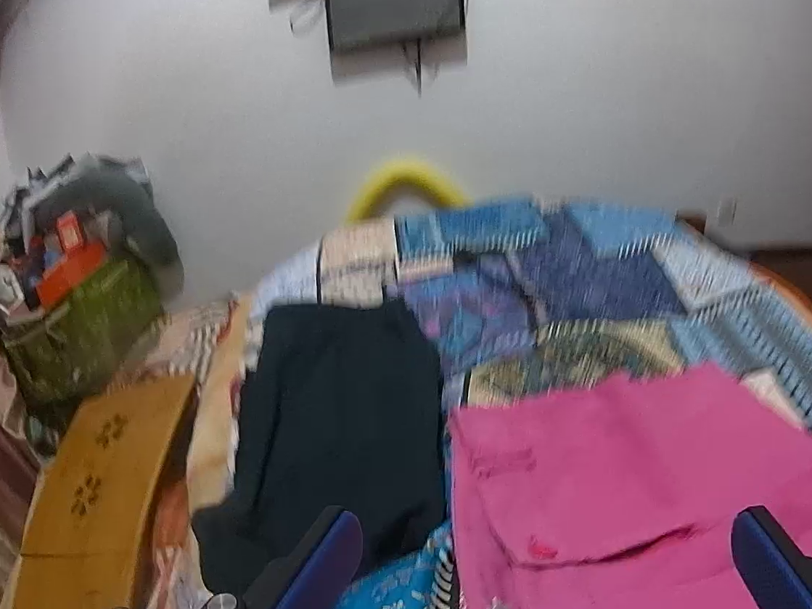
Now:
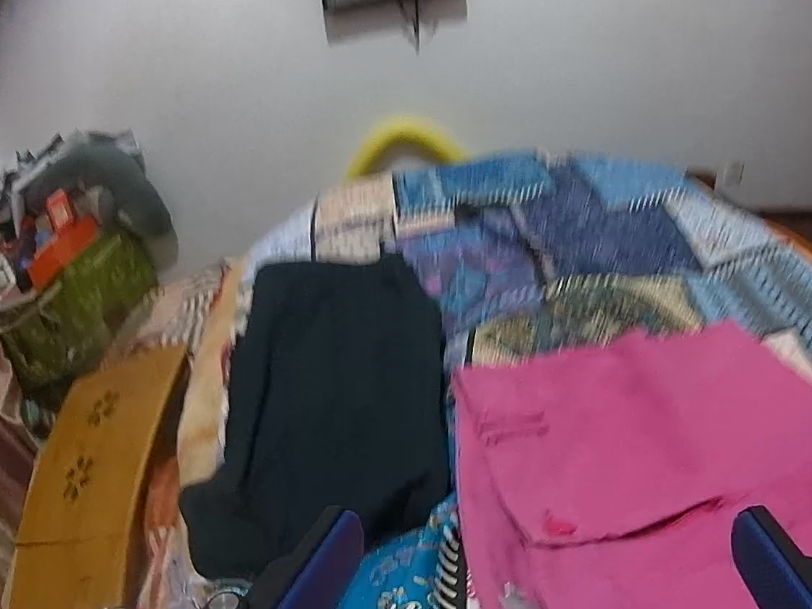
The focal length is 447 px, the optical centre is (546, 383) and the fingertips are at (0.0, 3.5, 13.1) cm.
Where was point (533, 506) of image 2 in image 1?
[519, 532]
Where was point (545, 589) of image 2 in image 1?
[528, 603]
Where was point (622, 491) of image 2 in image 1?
[602, 520]
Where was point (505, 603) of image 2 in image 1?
out of view
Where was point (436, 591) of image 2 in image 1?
[432, 605]
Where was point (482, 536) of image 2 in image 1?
[474, 559]
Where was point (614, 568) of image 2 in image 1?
[592, 587]
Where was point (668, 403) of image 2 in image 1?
[648, 440]
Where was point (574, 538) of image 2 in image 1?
[556, 560]
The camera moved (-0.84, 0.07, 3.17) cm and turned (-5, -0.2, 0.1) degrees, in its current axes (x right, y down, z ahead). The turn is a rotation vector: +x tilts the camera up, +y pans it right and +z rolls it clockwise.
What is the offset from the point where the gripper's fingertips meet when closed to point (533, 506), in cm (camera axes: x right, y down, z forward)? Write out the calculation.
Match in image 1: (519, 532)
Lens distortion: too large to triangulate
Depth by eye ≈ 25.3 cm
Right of the camera ≈ -0.8 cm
Down from the camera ≈ 7.2 cm
Offset = (right, down, depth) − fingertips = (-0.8, 7.2, 25.3) − (0.0, 3.5, 13.1) = (-0.8, 3.7, 12.2) cm
Between the fingers? no
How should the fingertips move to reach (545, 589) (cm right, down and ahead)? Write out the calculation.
Match in image 1: (528, 603)
Lens distortion: too large to triangulate
Depth by eye ≈ 19.5 cm
Right of the camera ≈ 0.0 cm
Down from the camera ≈ 9.7 cm
Offset = (right, down, depth) − fingertips = (0.0, 9.7, 19.5) − (0.0, 3.5, 13.1) = (0.0, 6.2, 6.4) cm
Between the fingers? no
